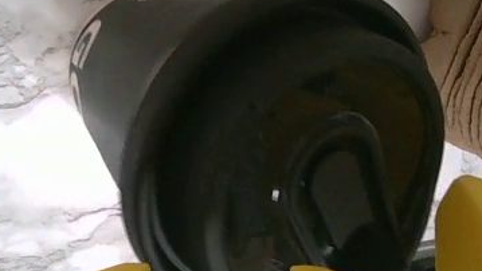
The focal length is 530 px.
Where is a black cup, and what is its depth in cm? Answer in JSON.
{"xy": [265, 120], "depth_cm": 10.5}
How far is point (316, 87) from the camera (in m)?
0.111
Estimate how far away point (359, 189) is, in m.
0.120
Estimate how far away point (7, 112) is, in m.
0.197
